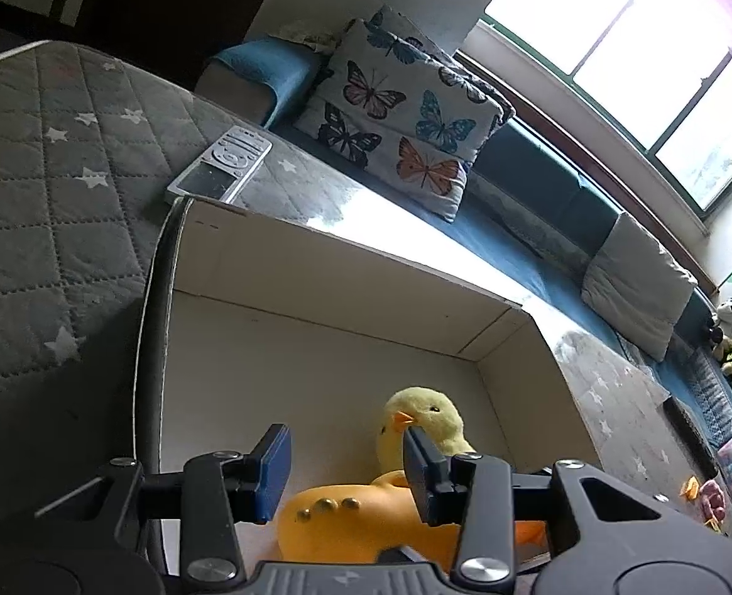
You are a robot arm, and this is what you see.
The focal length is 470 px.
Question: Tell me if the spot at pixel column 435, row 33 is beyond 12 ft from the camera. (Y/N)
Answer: N.

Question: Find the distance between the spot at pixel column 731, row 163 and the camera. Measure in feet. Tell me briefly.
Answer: Approximately 7.6 ft.

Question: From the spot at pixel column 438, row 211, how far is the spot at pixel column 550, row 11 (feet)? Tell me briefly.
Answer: Estimated: 5.4 ft.

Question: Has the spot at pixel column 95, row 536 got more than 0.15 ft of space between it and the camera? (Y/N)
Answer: Y.

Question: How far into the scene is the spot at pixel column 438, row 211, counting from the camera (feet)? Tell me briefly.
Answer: Looks like 5.0 ft.

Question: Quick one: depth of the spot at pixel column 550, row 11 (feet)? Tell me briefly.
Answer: The spot at pixel column 550, row 11 sits about 6.9 ft away.

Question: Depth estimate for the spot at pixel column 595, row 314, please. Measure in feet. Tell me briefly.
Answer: The depth is 6.0 ft.

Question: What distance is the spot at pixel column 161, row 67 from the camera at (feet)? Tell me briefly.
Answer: About 6.2 ft.

